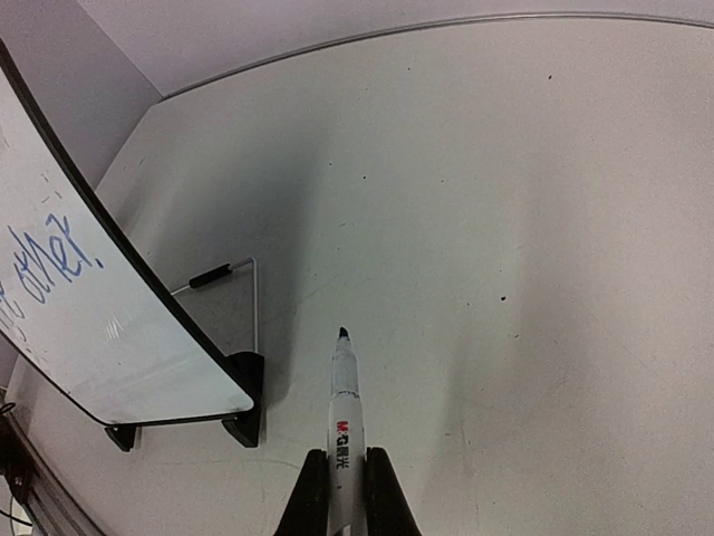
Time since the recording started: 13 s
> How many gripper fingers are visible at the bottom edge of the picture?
There are two gripper fingers.
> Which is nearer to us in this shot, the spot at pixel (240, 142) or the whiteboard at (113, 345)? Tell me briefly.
Pretty sure it's the whiteboard at (113, 345).
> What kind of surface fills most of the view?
A plain off-white surface with small dark specks
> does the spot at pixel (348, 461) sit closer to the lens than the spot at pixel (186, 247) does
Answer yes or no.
yes
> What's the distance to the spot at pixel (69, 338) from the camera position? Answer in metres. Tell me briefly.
Maybe 0.228 m.
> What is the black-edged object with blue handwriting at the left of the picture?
A small whiteboard
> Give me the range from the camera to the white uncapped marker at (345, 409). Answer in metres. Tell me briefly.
0.102 m or so.
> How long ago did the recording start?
13 seconds
